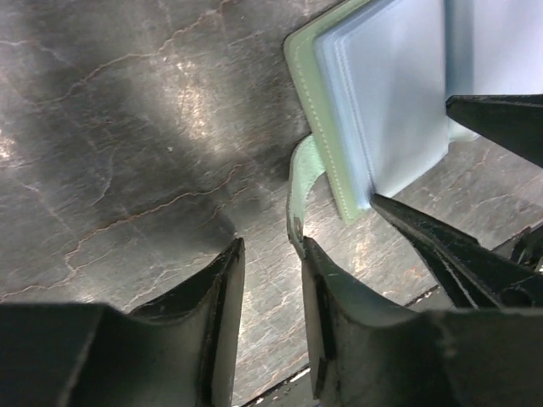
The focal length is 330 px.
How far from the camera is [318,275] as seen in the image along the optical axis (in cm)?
10.1

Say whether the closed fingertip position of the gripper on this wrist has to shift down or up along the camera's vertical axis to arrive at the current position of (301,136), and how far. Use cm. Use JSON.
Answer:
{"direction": "up", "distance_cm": 4.9}

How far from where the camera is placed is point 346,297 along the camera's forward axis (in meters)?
0.083

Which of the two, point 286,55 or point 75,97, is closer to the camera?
point 75,97

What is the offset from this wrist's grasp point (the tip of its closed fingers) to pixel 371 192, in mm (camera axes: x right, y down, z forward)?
(51, -26, 22)

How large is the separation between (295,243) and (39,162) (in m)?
0.090

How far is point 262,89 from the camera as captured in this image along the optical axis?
125 millimetres

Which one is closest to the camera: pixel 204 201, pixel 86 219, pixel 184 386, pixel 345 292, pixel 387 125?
pixel 184 386

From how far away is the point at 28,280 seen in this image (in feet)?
0.363

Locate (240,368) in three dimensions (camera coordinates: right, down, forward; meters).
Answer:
(-0.021, 0.097, 0.195)

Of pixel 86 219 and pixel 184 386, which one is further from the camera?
pixel 86 219

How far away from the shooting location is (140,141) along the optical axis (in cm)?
11.0

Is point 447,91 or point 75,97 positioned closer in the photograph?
point 75,97

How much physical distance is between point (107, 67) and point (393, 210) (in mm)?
128

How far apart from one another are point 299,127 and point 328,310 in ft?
0.291

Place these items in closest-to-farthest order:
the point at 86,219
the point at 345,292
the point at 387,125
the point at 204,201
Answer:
the point at 345,292, the point at 86,219, the point at 204,201, the point at 387,125

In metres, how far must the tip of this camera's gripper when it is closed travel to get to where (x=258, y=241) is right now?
0.011

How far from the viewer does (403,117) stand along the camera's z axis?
0.157 meters

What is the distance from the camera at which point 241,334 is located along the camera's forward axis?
182mm

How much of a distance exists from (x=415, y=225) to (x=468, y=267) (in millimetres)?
29

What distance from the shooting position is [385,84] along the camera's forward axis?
0.142m

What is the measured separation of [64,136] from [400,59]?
13.1 cm

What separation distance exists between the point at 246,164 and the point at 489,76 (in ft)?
0.451

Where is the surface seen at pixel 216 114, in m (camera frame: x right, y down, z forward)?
(-0.022, -0.033, 0.120)

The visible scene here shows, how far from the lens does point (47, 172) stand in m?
0.100

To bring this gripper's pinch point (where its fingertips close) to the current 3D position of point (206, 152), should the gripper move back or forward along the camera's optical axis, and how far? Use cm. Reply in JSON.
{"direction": "back", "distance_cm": 2.5}

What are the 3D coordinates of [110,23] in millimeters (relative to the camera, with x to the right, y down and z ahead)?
(-47, -51, 92)
